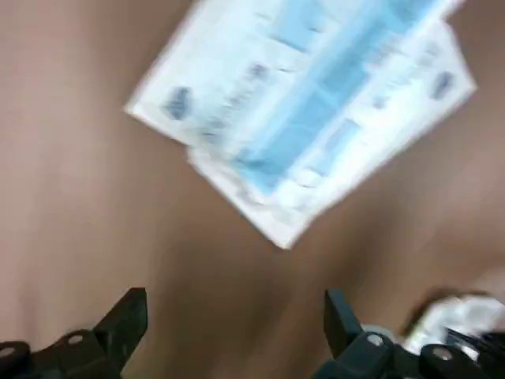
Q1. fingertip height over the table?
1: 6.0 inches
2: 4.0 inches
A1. 1

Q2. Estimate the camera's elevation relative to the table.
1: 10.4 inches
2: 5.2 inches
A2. 1

